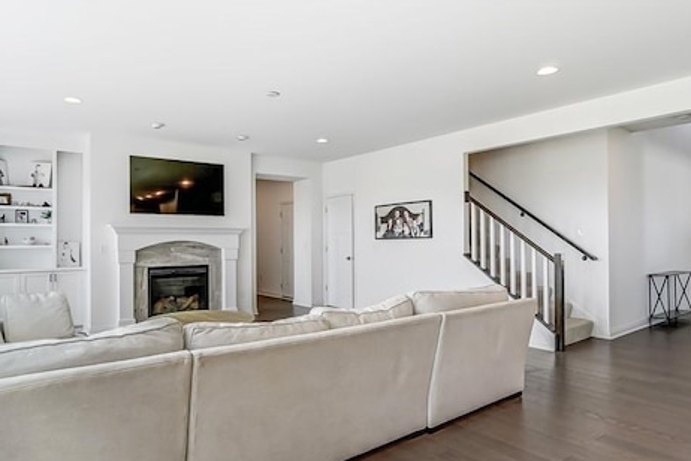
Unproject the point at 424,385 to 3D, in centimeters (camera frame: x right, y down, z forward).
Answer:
(45, 92, 262)

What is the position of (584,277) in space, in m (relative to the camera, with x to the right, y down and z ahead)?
(2.90, 0.59, 5.68)

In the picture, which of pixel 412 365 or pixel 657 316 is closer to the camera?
pixel 412 365

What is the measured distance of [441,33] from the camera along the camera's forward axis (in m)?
3.07

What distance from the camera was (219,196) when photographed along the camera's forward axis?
21.1ft

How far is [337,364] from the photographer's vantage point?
2112mm

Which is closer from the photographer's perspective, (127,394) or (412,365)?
(127,394)

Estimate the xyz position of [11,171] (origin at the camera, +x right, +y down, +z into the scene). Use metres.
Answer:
(-4.32, -0.77, 5.24)

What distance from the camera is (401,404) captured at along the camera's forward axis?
2495mm

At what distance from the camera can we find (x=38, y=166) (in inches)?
213

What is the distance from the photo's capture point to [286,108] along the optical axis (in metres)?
4.62

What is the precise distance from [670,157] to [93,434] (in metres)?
8.21

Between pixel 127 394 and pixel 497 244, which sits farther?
pixel 497 244

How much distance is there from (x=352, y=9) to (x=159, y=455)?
256cm

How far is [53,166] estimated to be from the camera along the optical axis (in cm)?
537

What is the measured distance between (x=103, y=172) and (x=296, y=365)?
4.80 metres

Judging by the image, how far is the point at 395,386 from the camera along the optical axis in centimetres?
244

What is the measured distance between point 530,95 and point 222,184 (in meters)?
4.20

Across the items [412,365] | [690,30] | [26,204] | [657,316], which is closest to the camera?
[412,365]

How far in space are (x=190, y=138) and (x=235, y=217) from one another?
1.40 meters

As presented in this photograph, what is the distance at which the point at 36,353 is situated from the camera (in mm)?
1403

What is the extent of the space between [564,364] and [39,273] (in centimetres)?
606

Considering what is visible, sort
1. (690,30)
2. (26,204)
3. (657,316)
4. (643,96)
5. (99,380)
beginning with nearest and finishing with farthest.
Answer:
(99,380)
(690,30)
(643,96)
(26,204)
(657,316)
